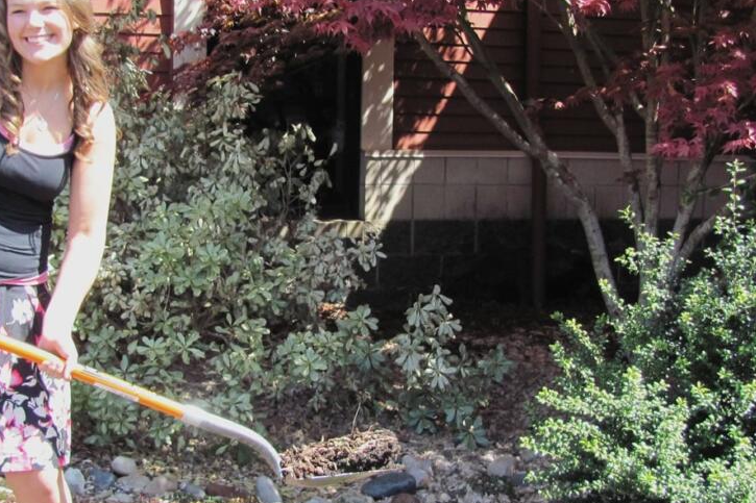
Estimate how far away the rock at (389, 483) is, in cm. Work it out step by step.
Endpoints: (361, 491), (416, 479)
Actual size: about 22.5 cm
Size in pixels = sqrt((416 - 361)^2 + (491 - 479)^2) = 56 px
Focal length: about 1140 px
Depth = focal length * actual size / size in pixels = 1140 * 22.5 / 56 = 458.0 cm
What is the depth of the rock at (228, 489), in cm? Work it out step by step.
Endpoints: (204, 487), (247, 494)
Actual size: about 16.9 cm
Size in pixels = sqrt((247 - 204)^2 + (494 - 487)^2) = 44 px
Depth = focal length * actual size / size in pixels = 1140 * 16.9 / 44 = 437.9 cm
